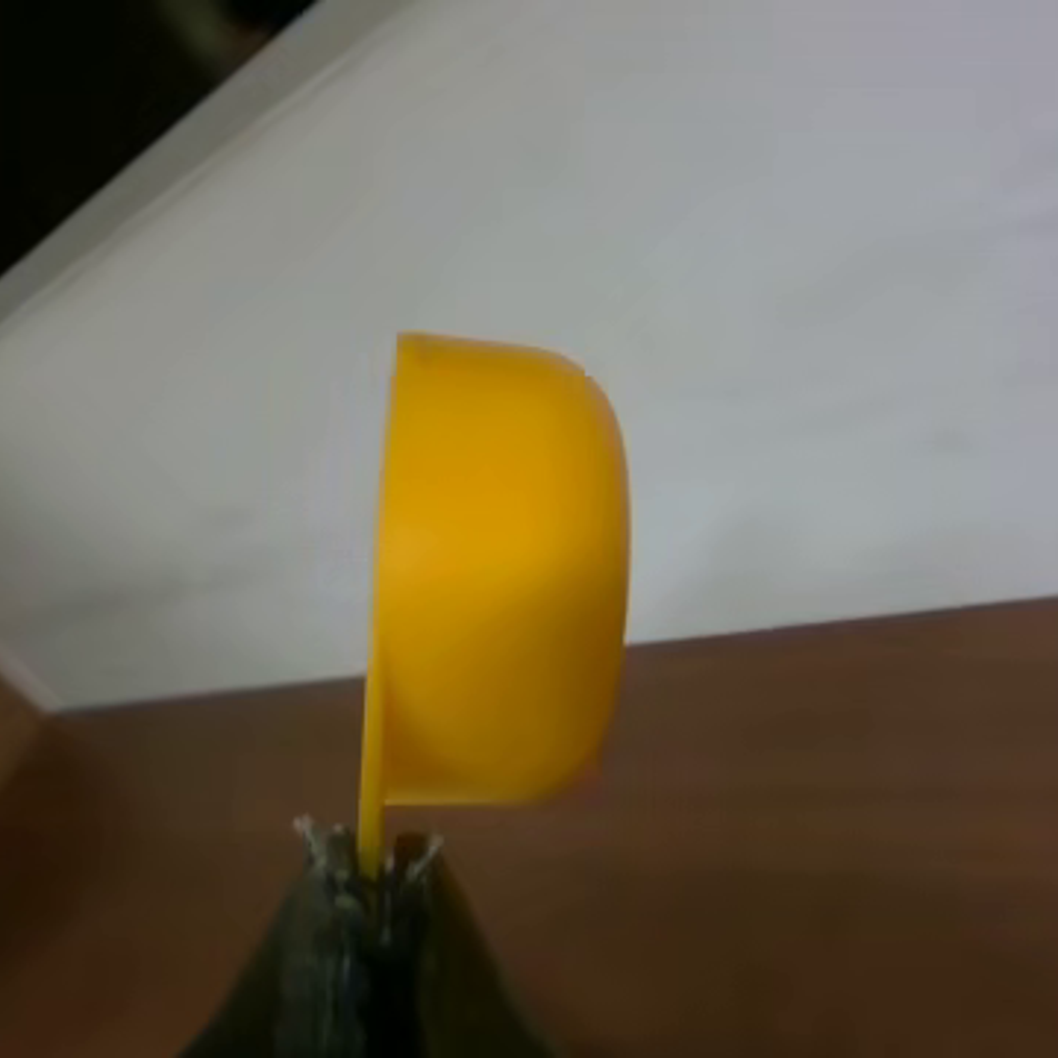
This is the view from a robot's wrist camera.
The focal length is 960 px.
depth at the scoop near column 504, row 524 ... 10 centimeters
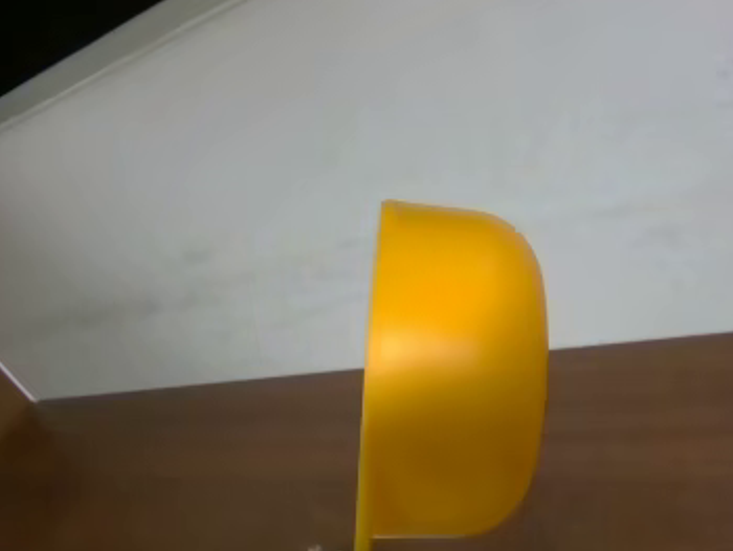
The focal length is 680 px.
depth at the scoop near column 457, row 334 ... 9 centimeters
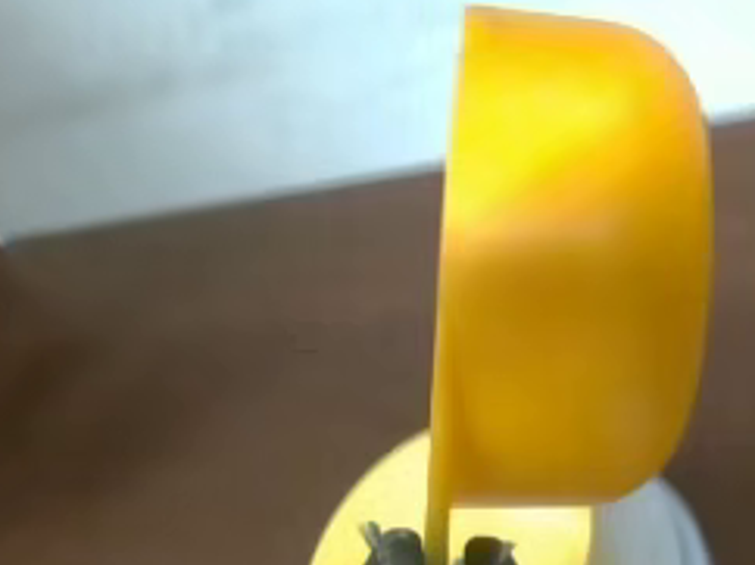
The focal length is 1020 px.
depth at the scoop near column 572, row 251 ... 9 centimeters
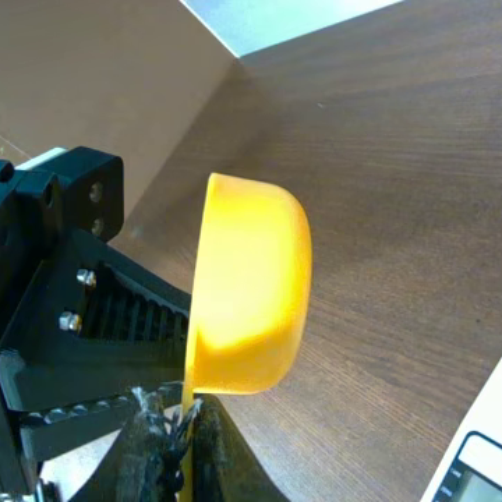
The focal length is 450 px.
depth at the scoop near column 254, row 248 ... 10 centimeters
